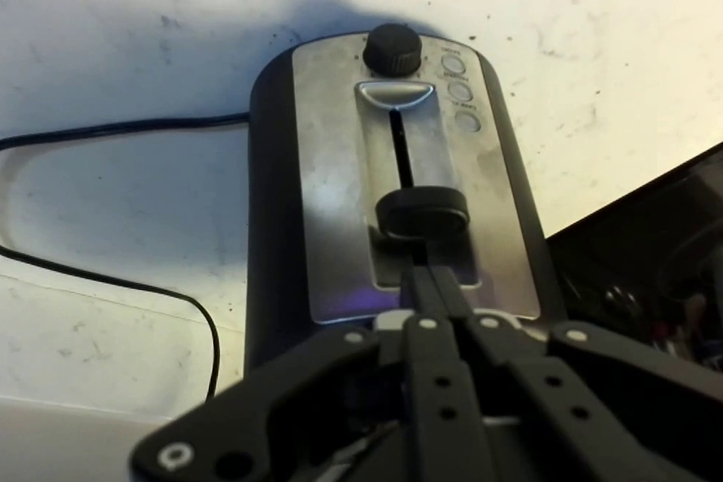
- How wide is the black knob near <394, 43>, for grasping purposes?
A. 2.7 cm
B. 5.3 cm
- A
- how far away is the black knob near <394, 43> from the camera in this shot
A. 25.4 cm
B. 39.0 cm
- A
